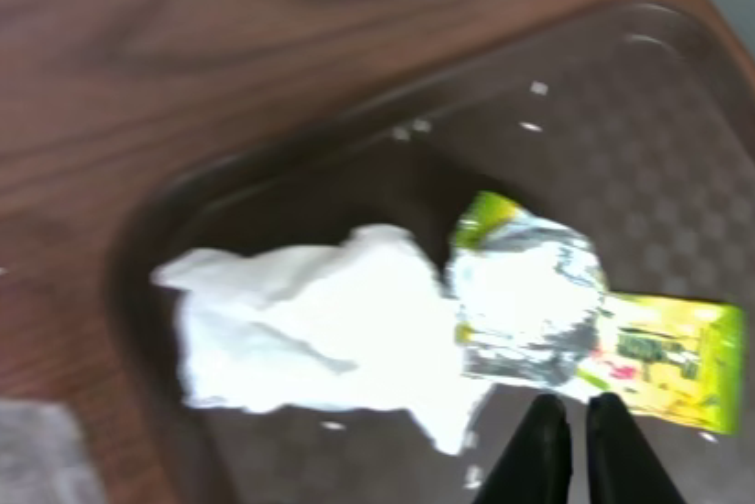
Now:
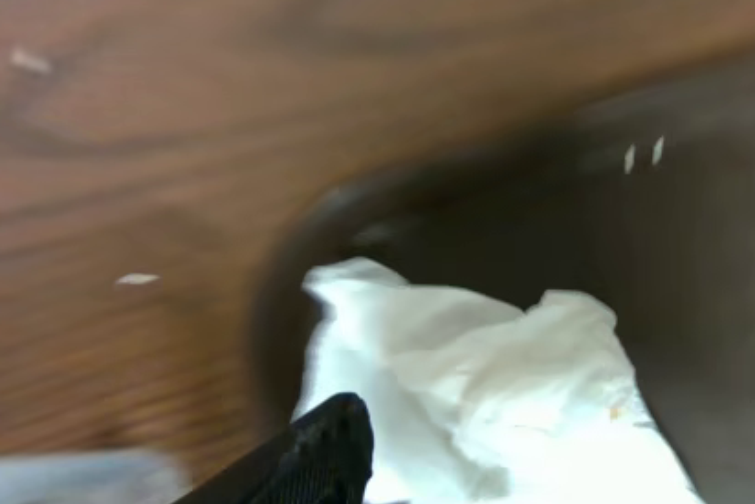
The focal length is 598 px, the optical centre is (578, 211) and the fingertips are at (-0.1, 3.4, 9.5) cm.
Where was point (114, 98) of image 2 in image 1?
out of view
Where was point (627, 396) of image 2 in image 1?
[428, 283]
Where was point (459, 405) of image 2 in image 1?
[308, 324]
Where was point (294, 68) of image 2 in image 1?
[114, 87]
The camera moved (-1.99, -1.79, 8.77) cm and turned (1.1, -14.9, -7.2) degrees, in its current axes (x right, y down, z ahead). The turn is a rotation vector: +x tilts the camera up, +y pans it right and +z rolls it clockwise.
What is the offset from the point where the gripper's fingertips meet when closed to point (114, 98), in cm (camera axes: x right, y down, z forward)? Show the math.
In image 1: out of view, so can't triangulate
Depth ~ 21.1 cm
Right of the camera ~ -16.6 cm
Down from the camera ~ -4.1 cm
Offset = (right, down, depth) - fingertips = (-16.6, -4.1, 21.1) - (-0.1, 3.4, 9.5) = (-16.5, -7.5, 11.6) cm
If I closed now, would that point be between the fingertips? no
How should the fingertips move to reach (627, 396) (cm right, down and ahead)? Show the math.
In image 1: (428, 283)
Lens distortion: small
Corrected for the turn = (428, 283) rotated by (-1.1, 14.9, 7.2) degrees = (578, 283)
Parallax in y = 283 - 396 = -113 px
Pixels from centre = 283 - 211 = 72 px
Depth = (focal length * move down - pixels from centre * move ahead) / parallax = (598 * (-1.79) - 72 * 8.77) / (-113) = (-1070.42 - 631.44) / (-113) = -1701.86 / (-113) = 15.1 cm
Right of the camera = (x - centre x) * depth / focal length = (627 - 578) * 15.1 / 598 = 1.2 cm
Down from the camera = (y - centre y) * depth / focal length = (396 - 211) * 15.1 / 598 = 4.7 cm
Offset = (right, down, depth) - fingertips = (1.2, 4.7, 15.1) - (-0.1, 3.4, 9.5) = (1.3, 1.3, 5.6) cm
If I closed now, would that point be between the fingertips? no
